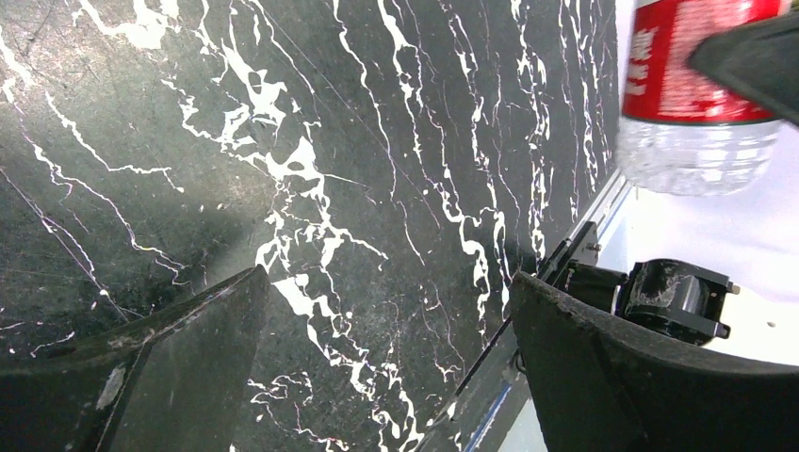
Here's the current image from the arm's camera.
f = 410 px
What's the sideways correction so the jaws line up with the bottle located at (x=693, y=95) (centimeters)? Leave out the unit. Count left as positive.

-13.2

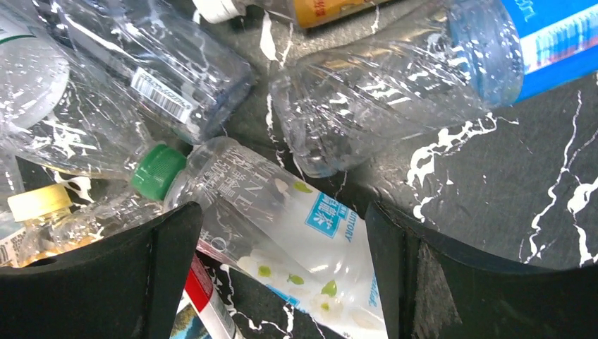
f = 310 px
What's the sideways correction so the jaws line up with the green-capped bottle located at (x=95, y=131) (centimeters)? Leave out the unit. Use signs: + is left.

10.2

